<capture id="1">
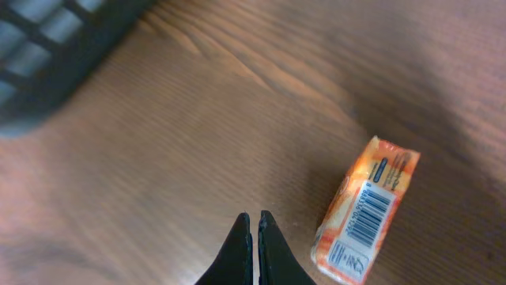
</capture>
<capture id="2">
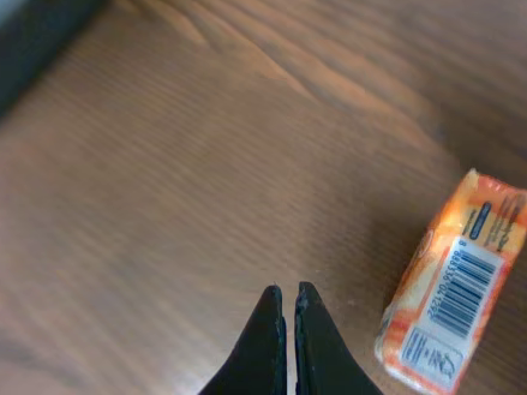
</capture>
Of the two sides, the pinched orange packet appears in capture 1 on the right.
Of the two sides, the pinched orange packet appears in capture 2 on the right.
